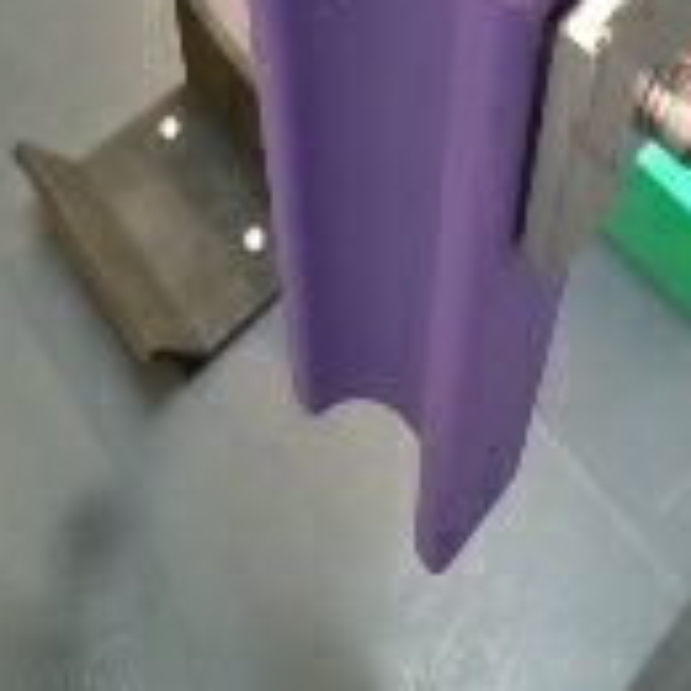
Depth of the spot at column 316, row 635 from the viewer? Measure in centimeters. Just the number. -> 35.3
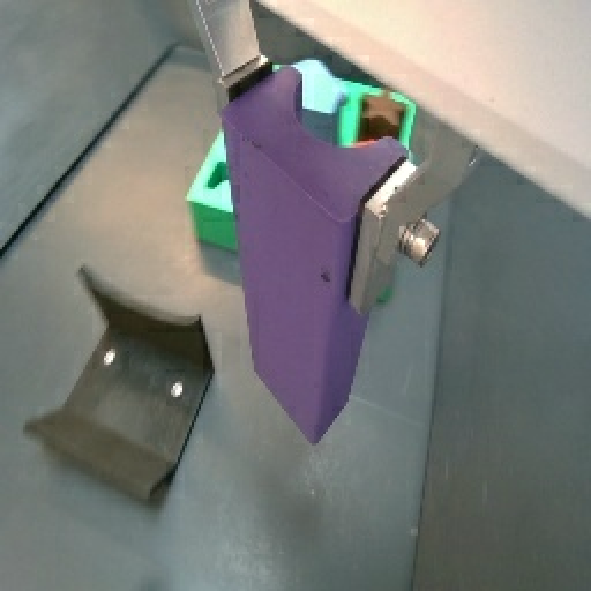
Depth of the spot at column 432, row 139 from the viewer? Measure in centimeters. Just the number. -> 9.0
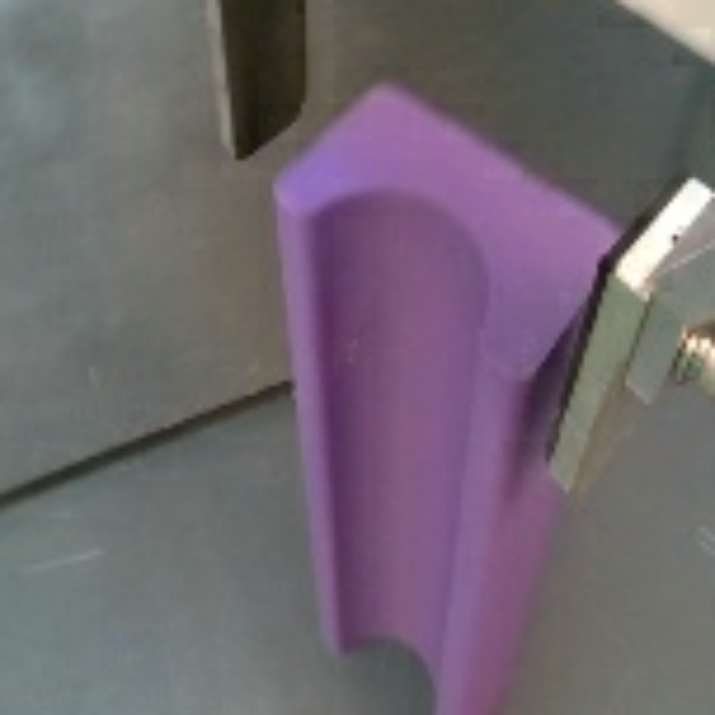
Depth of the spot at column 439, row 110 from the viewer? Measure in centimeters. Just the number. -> 31.5
